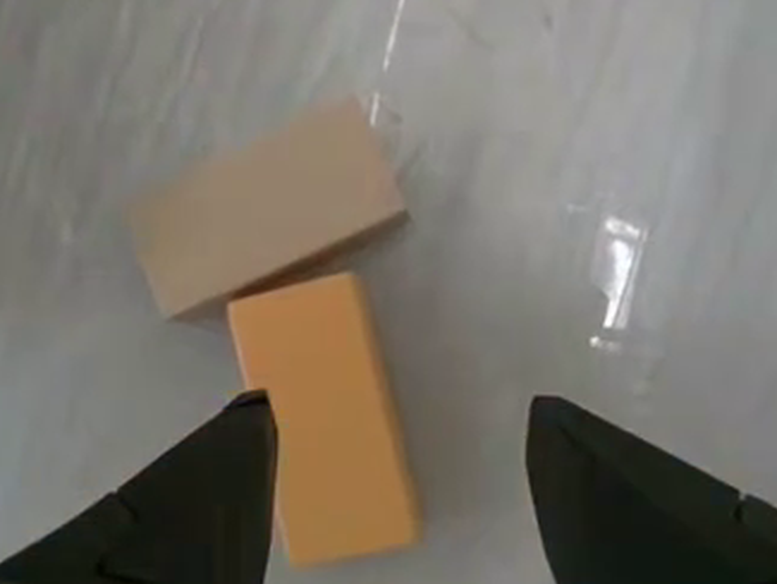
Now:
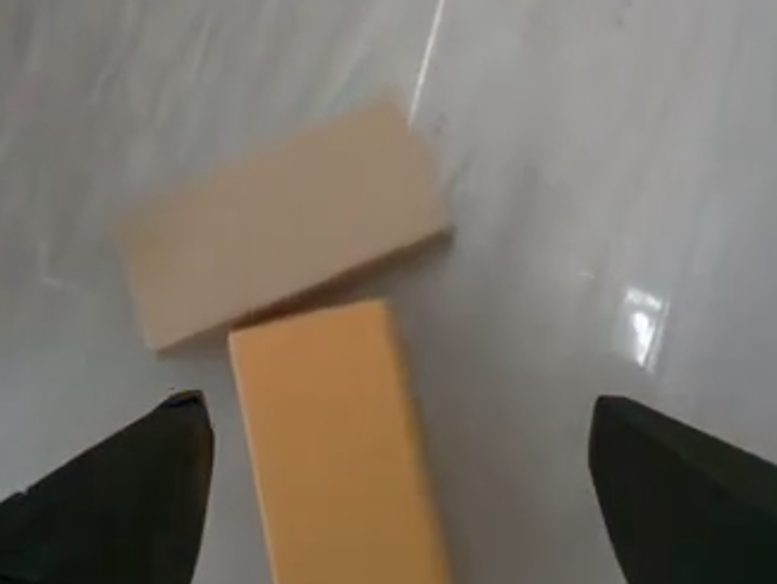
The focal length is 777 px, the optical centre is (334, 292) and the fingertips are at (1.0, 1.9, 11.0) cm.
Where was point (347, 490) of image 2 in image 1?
[329, 428]
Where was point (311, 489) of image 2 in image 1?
[301, 428]
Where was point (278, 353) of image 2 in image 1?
[269, 320]
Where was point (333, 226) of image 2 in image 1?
[310, 212]
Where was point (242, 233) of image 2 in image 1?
[236, 219]
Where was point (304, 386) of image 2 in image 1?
[292, 345]
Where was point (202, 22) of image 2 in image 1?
[191, 29]
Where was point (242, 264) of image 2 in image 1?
[237, 246]
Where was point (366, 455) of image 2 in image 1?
[343, 400]
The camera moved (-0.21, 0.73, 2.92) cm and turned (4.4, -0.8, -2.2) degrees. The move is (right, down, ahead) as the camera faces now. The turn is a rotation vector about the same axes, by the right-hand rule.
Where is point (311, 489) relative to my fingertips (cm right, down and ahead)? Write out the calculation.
Same point in image 1: (301, 428)
Lens distortion: small
With the camera's turn undone = (301, 428) rotated by (-4.4, 0.8, 2.2) degrees = (305, 489)
Shift in x = 305 - 311 = -6 px, too small to triangulate
Depth by eye ≈ 13.6 cm
Right of the camera = (x - centre x) · depth / focal length = (311 - 334) · 13.6 / 777 = -0.4 cm
Down from the camera = (y - centre y) · depth / focal length = (489 - 292) · 13.6 / 777 = 3.4 cm
Offset = (right, down, depth) - fingertips = (-0.4, 3.4, 13.6) - (1.0, 1.9, 11.0) = (-1.4, 1.5, 2.6) cm
Between the fingers? no
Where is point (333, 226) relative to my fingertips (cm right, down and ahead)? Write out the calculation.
Same point in image 1: (310, 212)
Lens distortion: small
With the camera's turn undone = (310, 212) rotated by (-4.4, 0.8, 2.2) degrees = (323, 271)
Shift in y = 271 - 226 = 45 px
Pixels from centre = 271 - 292 = -21 px
Depth = (focal length · move down - pixels from centre · move ahead) / shift = (777 · 0.73 - (-21) · 2.92) / 45 = (567.21 - (-61.32)) / 45 = 628.53 / 45 = 14.0 cm
Right of the camera = (x - centre x) · depth / focal length = (333 - 334) · 14.0 / 777 = 0.0 cm
Down from the camera = (y - centre y) · depth / focal length = (226 - 292) · 14.0 / 777 = -1.2 cm
Offset = (right, down, depth) - fingertips = (0.0, -1.2, 14.0) - (1.0, 1.9, 11.0) = (-1.0, -3.1, 3.0) cm
Between the fingers? no
